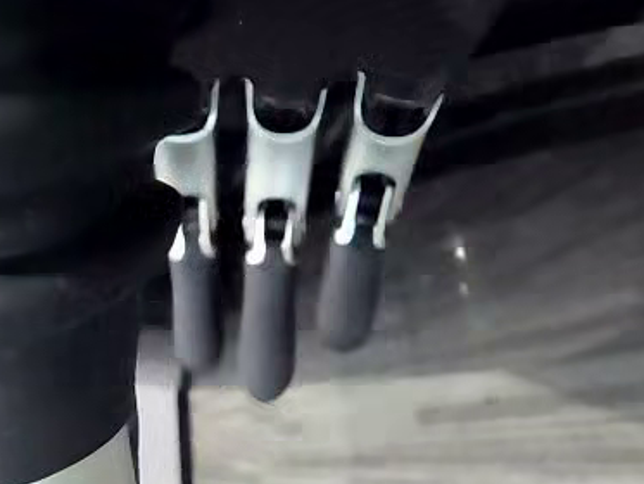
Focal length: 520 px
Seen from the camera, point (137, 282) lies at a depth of 6 cm.
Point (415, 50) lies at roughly 8 cm from the camera.
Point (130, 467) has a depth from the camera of 9 cm.
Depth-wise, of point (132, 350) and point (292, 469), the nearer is point (132, 350).
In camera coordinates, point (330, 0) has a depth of 7 cm.
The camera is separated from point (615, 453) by 59 cm.
